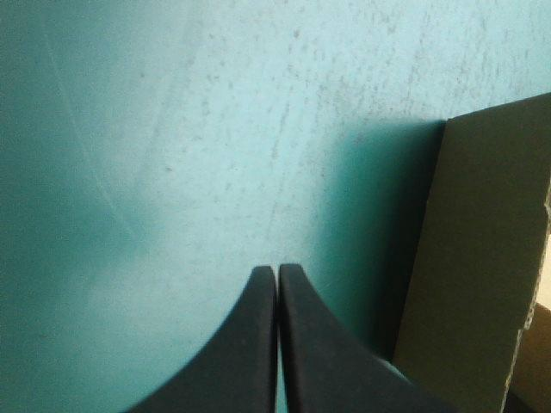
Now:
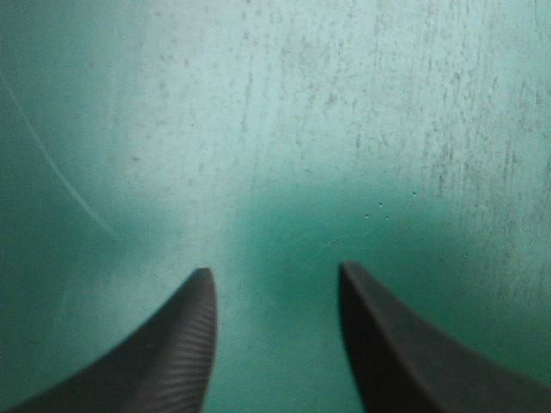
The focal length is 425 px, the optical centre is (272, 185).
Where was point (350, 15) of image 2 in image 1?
[388, 62]
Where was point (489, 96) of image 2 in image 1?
hidden
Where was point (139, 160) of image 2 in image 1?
[171, 171]
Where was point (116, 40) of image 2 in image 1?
[169, 54]
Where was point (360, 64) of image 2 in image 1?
[391, 109]
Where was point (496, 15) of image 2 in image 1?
[523, 82]
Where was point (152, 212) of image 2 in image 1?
[176, 223]
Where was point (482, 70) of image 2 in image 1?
hidden
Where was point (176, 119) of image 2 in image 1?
[212, 137]
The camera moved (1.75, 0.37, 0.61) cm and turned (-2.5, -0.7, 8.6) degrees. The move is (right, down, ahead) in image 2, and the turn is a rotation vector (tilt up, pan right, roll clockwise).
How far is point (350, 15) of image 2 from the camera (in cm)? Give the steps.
In image 1: (388, 62)
Lens distortion: small
Corrected for the turn = (388, 62) rotated by (2.5, 0.7, -8.6) degrees = (374, 25)
Disparity in x = 374 - 350 = 24 px
Pixels from centre = 374 - 272 = 102 px
Depth = (focal length * move right - pixels from centre * move ahead) / disparity = (425 * 1.75 - 102 * 0.61) / 24 = (743.75 - 62.22) / 24 = 681.53 / 24 = 28.4 cm
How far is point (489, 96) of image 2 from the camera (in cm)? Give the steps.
In image 1: hidden, so can't triangulate
Estimated depth ≈ 34.1 cm
